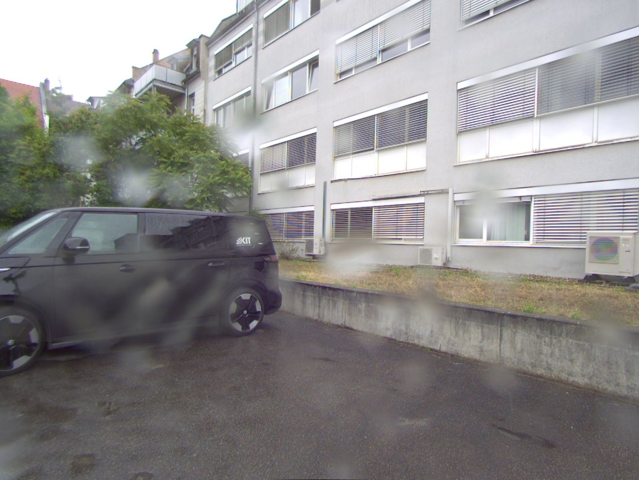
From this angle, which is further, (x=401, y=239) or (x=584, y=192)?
(x=401, y=239)

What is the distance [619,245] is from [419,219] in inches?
207

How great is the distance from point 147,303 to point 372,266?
685cm

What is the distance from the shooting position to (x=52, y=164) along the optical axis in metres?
15.5

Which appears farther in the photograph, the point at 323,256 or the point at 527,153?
the point at 323,256

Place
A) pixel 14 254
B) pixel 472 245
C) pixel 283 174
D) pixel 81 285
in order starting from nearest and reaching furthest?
pixel 14 254 → pixel 81 285 → pixel 472 245 → pixel 283 174

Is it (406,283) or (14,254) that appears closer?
(14,254)

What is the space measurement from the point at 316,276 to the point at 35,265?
489 centimetres

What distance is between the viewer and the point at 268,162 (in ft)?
60.7

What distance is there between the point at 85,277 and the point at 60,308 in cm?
42

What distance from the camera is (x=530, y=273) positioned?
8.99 meters

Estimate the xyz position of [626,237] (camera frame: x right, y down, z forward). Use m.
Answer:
(6.21, -0.04, 7.89)

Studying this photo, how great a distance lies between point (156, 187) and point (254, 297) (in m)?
13.0

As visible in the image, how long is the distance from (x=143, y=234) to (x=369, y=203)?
9688 millimetres

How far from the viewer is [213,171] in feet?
51.0

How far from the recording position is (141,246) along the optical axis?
5.28 m

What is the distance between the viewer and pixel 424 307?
555 centimetres

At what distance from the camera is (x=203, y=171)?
15.5m

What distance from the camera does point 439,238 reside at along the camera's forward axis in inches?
454

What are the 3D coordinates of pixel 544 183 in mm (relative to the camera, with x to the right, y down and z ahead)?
(5436, -1298, 9444)

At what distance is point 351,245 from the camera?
14.3 m

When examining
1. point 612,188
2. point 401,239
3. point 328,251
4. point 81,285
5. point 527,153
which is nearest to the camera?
point 81,285

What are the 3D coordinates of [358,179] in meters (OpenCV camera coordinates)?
(1.38, -2.07, 14.05)
